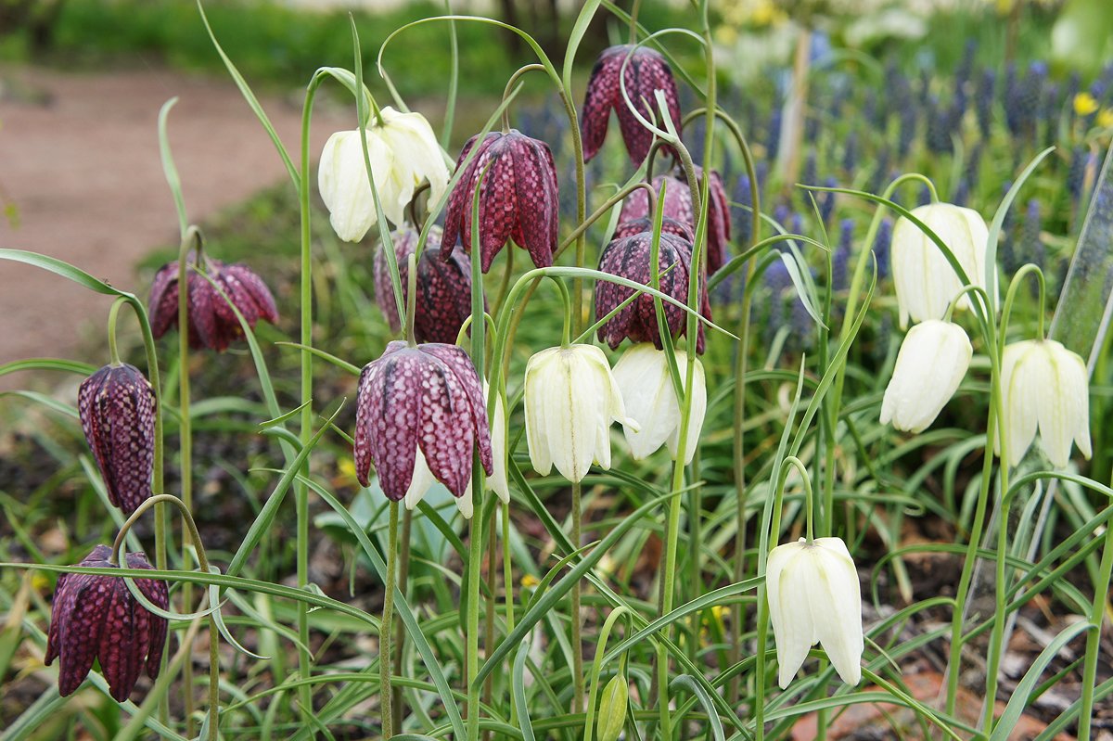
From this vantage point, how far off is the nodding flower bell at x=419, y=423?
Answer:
Around 430 millimeters.
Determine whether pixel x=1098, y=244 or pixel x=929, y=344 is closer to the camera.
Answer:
That's pixel x=929, y=344.
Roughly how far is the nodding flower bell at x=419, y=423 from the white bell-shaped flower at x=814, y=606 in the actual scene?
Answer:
They're about 114 millimeters apart.
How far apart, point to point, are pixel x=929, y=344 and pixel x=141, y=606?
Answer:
They're about 237 millimeters apart.
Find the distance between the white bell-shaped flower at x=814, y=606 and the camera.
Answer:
Maybe 443 millimeters.
